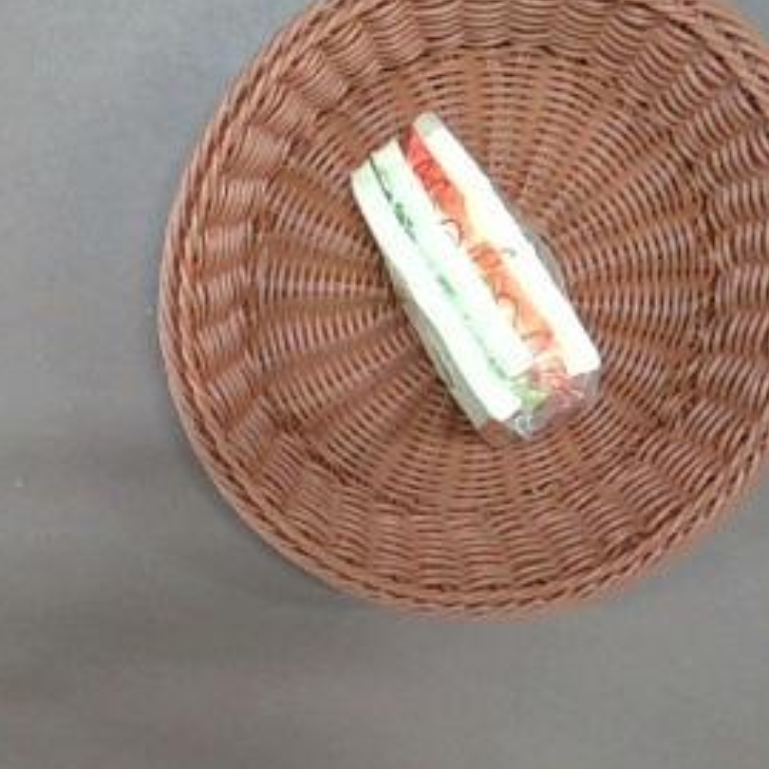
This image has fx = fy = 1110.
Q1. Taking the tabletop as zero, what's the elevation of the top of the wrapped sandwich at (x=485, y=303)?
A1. 130 mm

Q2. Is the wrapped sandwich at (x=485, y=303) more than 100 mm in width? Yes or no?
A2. no

